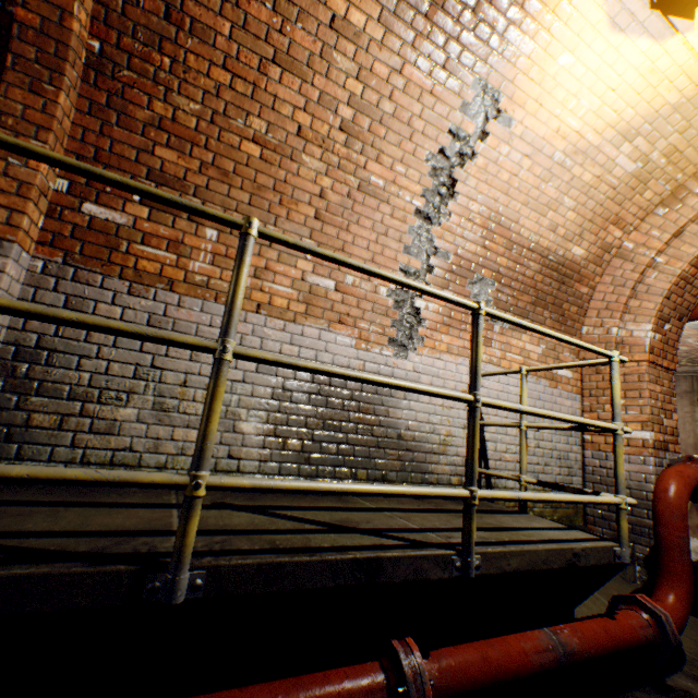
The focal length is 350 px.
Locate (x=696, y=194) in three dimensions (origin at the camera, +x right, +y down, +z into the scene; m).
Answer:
(3.81, -1.69, 3.83)

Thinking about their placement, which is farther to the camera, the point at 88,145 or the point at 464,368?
the point at 464,368

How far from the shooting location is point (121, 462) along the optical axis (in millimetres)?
2240

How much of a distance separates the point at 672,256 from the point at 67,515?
229 inches

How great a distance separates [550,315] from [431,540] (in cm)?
360

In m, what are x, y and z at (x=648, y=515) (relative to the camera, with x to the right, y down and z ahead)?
(3.23, 1.79, 3.76)

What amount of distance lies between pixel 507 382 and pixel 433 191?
2.22 metres

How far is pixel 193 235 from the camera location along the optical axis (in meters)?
2.60

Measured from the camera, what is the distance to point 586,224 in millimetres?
4086

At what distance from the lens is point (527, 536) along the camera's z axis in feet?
6.89

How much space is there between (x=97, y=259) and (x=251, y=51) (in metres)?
1.83

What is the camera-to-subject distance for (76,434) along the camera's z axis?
2.16 metres

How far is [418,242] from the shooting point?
11.3ft

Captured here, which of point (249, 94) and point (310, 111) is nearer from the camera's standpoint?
point (249, 94)

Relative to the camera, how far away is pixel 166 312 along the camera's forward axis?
8.11 feet

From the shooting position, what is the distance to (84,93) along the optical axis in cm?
229

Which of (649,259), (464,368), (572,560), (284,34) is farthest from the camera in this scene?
(649,259)

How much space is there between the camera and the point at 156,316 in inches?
96.1

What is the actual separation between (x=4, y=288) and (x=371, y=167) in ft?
8.95

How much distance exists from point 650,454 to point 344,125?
4625 millimetres

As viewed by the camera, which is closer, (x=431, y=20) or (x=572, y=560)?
(x=572, y=560)

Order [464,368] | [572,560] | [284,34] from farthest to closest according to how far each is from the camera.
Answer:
[464,368], [284,34], [572,560]

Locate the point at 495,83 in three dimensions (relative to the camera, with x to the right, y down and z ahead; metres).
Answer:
(1.26, -2.27, 2.99)
